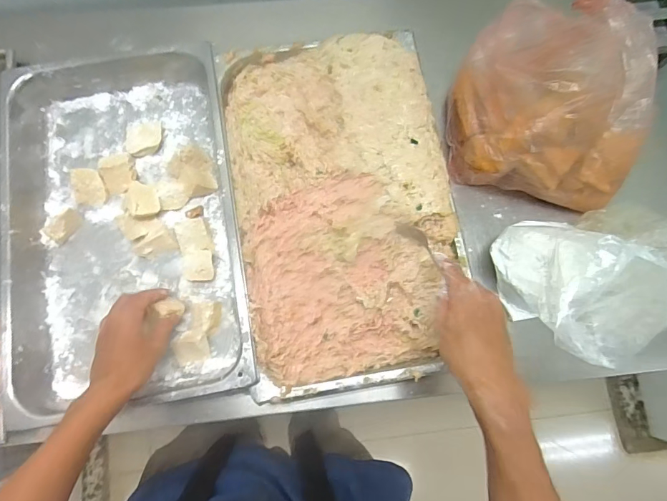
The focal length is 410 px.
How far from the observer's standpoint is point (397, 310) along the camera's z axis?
0.561 metres

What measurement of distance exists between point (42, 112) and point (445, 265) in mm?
674

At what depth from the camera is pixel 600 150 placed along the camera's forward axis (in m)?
0.578

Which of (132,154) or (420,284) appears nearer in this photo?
(420,284)

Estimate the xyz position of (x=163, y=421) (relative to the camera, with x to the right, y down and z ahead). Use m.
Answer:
(-0.246, 0.249, 0.588)

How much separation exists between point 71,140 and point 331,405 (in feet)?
1.943

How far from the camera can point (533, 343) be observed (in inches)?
25.60

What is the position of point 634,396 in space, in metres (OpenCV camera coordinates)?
(1.077, 0.521, 1.451)

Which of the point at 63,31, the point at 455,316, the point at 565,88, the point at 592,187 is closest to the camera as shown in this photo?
the point at 455,316

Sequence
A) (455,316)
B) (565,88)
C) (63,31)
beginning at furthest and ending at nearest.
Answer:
(63,31) > (565,88) > (455,316)

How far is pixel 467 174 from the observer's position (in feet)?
2.112

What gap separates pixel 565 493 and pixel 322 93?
81.20 inches

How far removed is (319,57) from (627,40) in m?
0.432

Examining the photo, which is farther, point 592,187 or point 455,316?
point 592,187

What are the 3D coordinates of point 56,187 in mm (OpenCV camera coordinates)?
(-437, -99, 639)

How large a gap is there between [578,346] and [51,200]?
0.757 m

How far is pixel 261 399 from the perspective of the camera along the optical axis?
52.6cm

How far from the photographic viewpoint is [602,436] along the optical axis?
1.555 metres

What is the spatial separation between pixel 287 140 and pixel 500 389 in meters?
0.435

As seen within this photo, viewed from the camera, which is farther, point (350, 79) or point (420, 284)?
point (350, 79)

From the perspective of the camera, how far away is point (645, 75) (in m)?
0.566

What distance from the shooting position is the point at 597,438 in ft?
5.178

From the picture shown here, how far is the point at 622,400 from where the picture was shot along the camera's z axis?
148.4 cm
